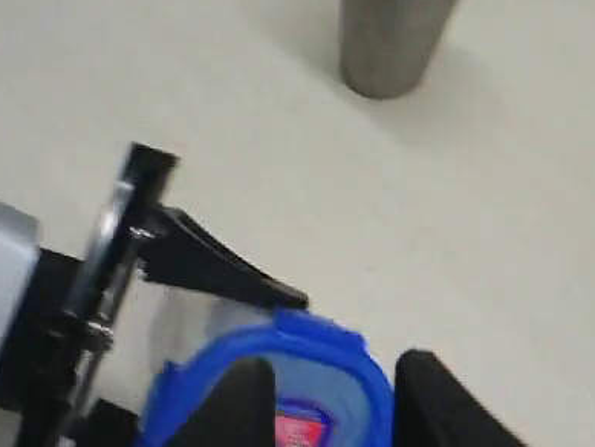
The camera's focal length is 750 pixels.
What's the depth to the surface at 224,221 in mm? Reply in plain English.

In this image, the depth of the surface at 224,221 is roughly 480 mm.

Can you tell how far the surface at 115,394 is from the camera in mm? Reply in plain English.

The camera is separated from the surface at 115,394 by 430 mm.

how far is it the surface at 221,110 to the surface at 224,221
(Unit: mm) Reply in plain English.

The direct distance between the surface at 221,110 and the surface at 224,221 works out to 85 mm.

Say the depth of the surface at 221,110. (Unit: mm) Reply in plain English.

The surface at 221,110 has a depth from the camera of 519 mm.

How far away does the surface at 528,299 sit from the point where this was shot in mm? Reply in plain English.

The image puts the surface at 528,299 at a depth of 463 mm.

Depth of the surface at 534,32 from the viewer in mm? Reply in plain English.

In this image, the depth of the surface at 534,32 is roughly 557 mm.

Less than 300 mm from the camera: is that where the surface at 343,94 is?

no

